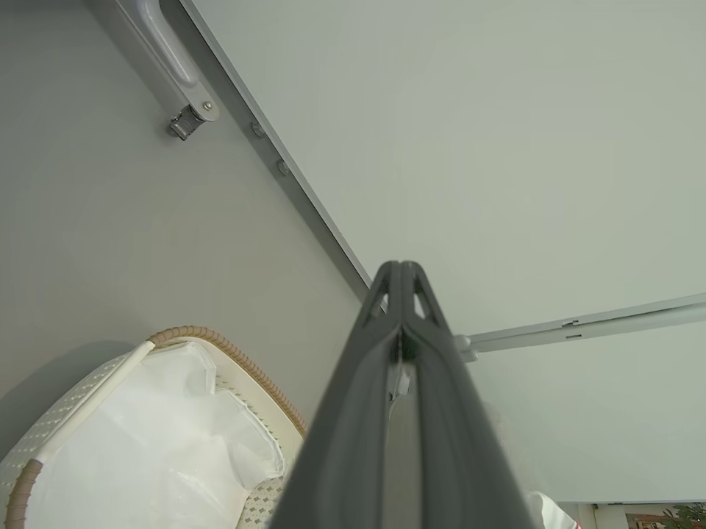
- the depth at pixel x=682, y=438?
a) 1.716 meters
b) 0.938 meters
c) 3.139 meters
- b
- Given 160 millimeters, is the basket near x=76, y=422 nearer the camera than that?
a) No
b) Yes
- a
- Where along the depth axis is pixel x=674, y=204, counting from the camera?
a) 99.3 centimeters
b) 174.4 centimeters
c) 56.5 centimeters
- c
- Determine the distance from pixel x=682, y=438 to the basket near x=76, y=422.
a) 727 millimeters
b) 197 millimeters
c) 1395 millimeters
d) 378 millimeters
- c
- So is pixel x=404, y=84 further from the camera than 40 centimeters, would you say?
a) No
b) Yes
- b
